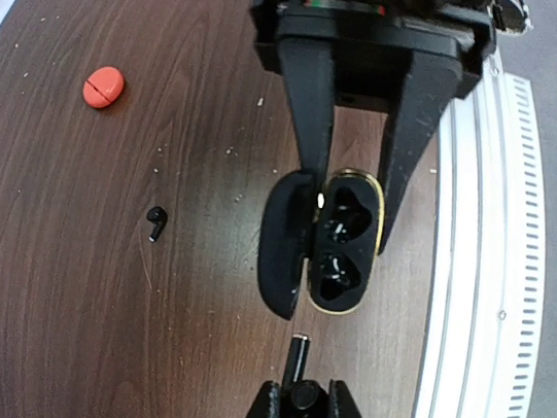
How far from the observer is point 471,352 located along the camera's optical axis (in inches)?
10.47

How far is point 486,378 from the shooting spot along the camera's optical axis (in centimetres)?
25.8

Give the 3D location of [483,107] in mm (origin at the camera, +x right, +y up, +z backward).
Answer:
(222, 113, -323)

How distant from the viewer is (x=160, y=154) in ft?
1.094

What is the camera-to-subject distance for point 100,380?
0.284 metres

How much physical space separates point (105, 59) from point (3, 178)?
0.198m

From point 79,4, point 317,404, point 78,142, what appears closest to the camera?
point 317,404

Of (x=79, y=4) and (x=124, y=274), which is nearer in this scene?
(x=124, y=274)

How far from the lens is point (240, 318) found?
0.291 m

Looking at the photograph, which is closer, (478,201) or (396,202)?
(396,202)

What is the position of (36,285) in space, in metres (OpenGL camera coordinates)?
(-0.265, -0.081, -0.311)

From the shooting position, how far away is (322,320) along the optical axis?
286 millimetres

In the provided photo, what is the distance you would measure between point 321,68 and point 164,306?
0.258 m

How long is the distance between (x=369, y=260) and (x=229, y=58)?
313 mm

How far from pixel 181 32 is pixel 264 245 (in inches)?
14.20

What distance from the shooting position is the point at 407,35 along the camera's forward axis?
11.0 cm

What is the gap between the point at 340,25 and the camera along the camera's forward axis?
11.4 centimetres

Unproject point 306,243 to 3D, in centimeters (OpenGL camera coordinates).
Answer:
(1.0, -1.2, -12.0)

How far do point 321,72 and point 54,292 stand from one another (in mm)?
344

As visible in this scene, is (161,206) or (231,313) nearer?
(231,313)

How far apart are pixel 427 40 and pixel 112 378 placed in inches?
14.10

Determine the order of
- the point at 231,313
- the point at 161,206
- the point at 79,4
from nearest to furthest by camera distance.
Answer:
1. the point at 231,313
2. the point at 161,206
3. the point at 79,4

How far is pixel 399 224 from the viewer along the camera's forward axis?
0.301m
